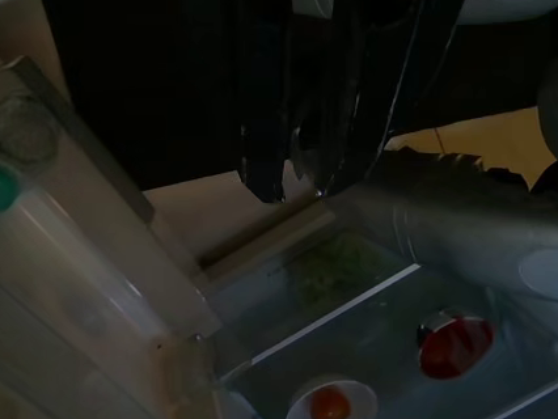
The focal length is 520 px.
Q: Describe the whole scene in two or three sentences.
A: A dark gripper hangs down from the top of a dimly lit view into what looks like an open fridge. Below it are clear shelf or drawer surfaces, with something leafy and green, a round red item and a pale round item with an orange-red centre. Pale plastic panels run down the left side, with a bit of green at the left edge.
Q: Next, the distance between the spot at (83, 214) and the point at (329, 407). (in centimeters) Reply in plain English.
A: From the spot at (83, 214) to the point at (329, 407) it is 45.3 cm.
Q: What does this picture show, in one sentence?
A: It shows a dark two-fingered gripper over what appears to be the dim inside of a fridge, with a few red and green items below.
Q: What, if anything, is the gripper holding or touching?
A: The gripper doesn't appear to be holding anything.
Q: What distance is the spot at (421, 204) from the camera at? (in centimeters) Reply in plain English.
A: The depth of the spot at (421, 204) is 44.6 cm.
Q: Which of the spot at (280, 224) and the point at (329, 407) is at the front, depth-wise? Reply in plain English.
A: Comparing the spot at (280, 224) with the point at (329, 407), the nearer to the camera is the point at (329, 407).
Q: How far does the spot at (83, 214) lie from the point of view of this shot? (in centimeters) Reply in plain English.
A: The scene depth at the spot at (83, 214) is 57.9 cm.
